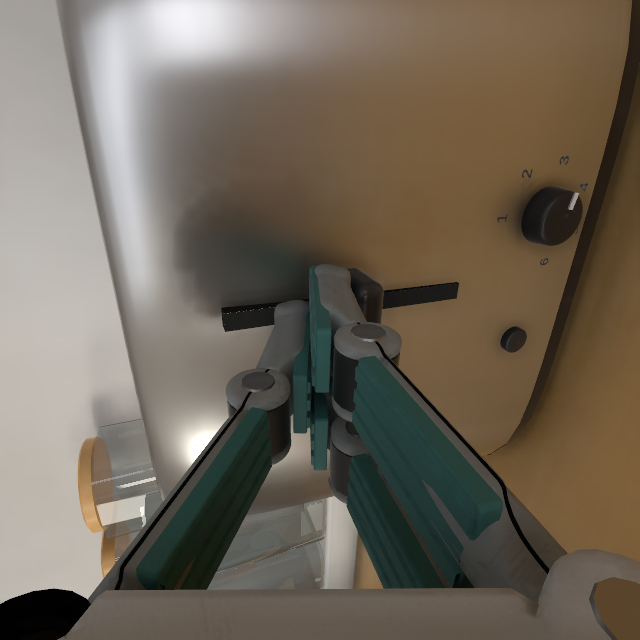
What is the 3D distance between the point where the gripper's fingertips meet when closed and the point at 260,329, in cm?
2.9

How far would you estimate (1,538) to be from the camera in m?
0.501

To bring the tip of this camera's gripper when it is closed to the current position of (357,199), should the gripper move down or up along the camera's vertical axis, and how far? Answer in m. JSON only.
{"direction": "up", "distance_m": 0.051}

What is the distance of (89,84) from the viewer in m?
0.112

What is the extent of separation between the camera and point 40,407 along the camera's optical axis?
45.2 cm

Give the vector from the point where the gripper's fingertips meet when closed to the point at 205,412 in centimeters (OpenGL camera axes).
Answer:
(-4.3, -2.9, -3.0)

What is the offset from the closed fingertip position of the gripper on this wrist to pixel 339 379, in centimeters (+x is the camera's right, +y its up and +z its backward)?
(0.7, -0.5, 4.2)

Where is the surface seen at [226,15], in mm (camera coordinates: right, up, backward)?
(-26, 84, -111)

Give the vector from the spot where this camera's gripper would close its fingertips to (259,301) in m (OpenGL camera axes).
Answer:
(-0.019, 0.015, -0.016)

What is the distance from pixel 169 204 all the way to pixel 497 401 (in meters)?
0.187

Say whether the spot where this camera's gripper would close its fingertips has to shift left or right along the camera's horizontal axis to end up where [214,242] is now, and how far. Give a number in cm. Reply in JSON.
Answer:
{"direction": "left", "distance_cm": 3.2}

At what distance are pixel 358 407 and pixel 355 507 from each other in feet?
0.093

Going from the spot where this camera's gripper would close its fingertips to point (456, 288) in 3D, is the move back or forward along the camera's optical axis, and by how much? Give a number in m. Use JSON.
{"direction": "forward", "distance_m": 0.041}

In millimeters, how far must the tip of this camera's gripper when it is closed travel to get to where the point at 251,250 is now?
39

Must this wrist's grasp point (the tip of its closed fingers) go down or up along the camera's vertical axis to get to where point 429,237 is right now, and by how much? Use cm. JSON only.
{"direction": "up", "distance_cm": 4.1}

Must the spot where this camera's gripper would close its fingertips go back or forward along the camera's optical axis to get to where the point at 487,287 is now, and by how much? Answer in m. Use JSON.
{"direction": "forward", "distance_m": 0.049}

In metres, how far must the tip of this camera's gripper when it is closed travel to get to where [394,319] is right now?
0.053

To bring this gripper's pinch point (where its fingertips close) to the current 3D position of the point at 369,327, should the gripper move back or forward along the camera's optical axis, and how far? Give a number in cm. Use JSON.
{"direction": "back", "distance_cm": 4.1}

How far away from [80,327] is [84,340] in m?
0.016

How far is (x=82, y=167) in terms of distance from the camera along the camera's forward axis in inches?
14.79
